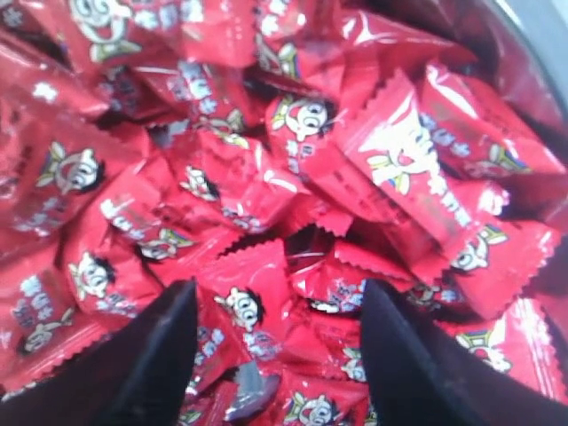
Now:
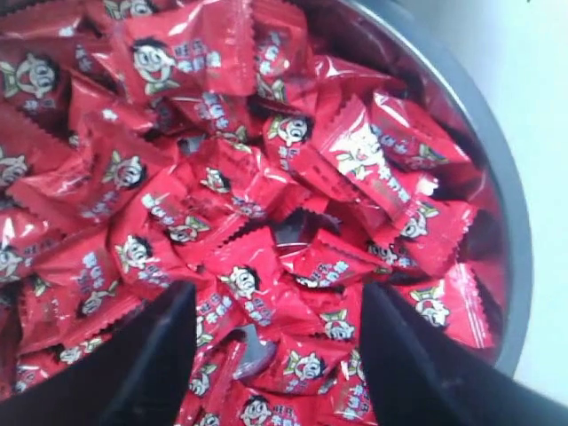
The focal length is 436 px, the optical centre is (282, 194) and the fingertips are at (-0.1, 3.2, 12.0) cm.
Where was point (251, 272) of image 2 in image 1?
[253, 297]
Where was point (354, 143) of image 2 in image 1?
[395, 140]
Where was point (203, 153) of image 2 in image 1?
[181, 148]
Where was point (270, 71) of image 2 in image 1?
[276, 31]
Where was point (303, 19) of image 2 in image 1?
out of view
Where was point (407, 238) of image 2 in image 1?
[460, 270]
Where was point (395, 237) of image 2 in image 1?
[443, 269]
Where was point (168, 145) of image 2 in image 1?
[132, 134]
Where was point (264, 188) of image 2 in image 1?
[264, 197]
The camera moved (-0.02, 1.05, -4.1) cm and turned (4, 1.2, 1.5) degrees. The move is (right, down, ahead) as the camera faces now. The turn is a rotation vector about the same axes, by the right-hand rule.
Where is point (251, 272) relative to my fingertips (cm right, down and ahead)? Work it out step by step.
Same point in image 1: (253, 297)
Lens distortion: small
Without the rotation = (253, 297) rotated by (-4, -1.2, -1.5) degrees = (246, 331)
Parallax in y = 331 - 272 = 59 px
Pixels from centre = 331 - 194 = 137 px
Depth = (focal length × move down - pixels from centre × move ahead) / parallax = (436 × 1.05 - 137 × (-4.1)) / 59 = (457.8 - (-561.7)) / 59 = 1019.5 / 59 = 17.3 cm
Right of the camera = (x - centre x) × depth / focal length = (251 - 282) × 17.3 / 436 = -1.2 cm
Down from the camera = (y - centre y) × depth / focal length = (272 - 194) × 17.3 / 436 = 3.1 cm
Offset = (right, down, depth) - fingertips = (-1.2, 3.1, 17.3) - (-0.1, 3.2, 12.0) = (-1.1, -0.1, 5.3) cm
Between the fingers? no
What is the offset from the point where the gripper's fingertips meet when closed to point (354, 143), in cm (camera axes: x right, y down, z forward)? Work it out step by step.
Same point in image 1: (395, 140)
Lens distortion: small
Without the rotation = (395, 140) rotated by (-4, -1.2, -1.5) degrees = (384, 168)
Parallax in x = 384 - 354 = 30 px
Pixels from centre = 384 - 282 = 102 px
Depth = (focal length × move right - pixels from centre × move ahead) / parallax = (436 × (-0.02) - 102 × (-4.1)) / 30 = (-8.72 - (-418.2)) / 30 = 409.48 / 30 = 13.6 cm
Right of the camera = (x - centre x) × depth / focal length = (354 - 282) × 13.6 / 436 = 2.2 cm
Down from the camera = (y - centre y) × depth / focal length = (143 - 194) × 13.6 / 436 = -1.6 cm
Offset = (right, down, depth) - fingertips = (2.2, -1.6, 13.6) - (-0.1, 3.2, 12.0) = (2.3, -4.8, 1.6) cm
Between the fingers? no
